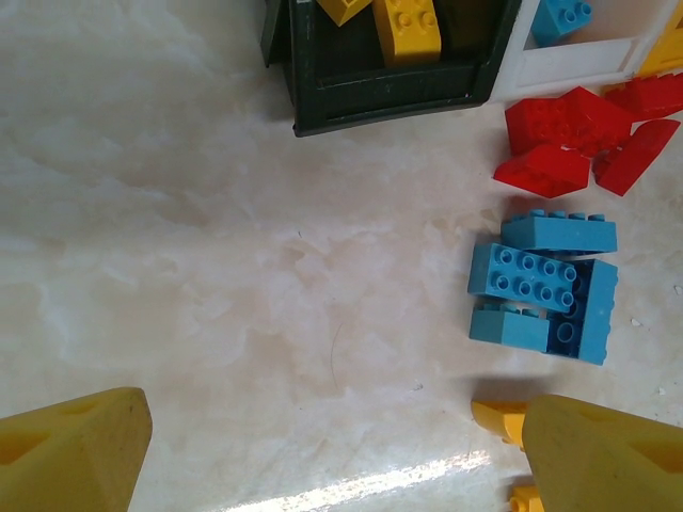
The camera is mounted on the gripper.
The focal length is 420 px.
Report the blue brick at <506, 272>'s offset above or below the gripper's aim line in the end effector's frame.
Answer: down 4.7 centimetres
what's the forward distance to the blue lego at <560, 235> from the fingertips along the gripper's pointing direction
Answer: 16.6 centimetres
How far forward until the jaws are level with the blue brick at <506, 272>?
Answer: 15.8 centimetres
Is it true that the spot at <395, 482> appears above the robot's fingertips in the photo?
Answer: no
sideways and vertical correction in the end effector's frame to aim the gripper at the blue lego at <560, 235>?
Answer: right 13.5 centimetres, down 2.6 centimetres
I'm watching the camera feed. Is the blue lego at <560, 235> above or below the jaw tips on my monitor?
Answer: above
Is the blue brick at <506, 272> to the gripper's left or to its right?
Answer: right
